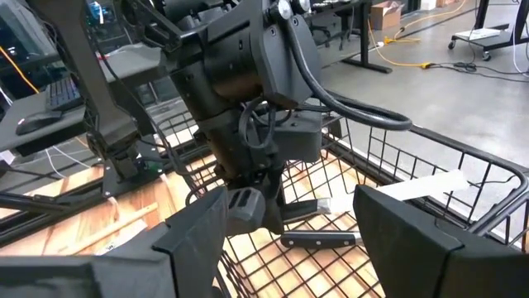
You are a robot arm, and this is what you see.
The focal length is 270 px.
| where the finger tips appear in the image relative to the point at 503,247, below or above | Above |
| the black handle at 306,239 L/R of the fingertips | Right |
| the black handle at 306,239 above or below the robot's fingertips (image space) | Below |
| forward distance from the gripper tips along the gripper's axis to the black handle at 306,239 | 196 mm |
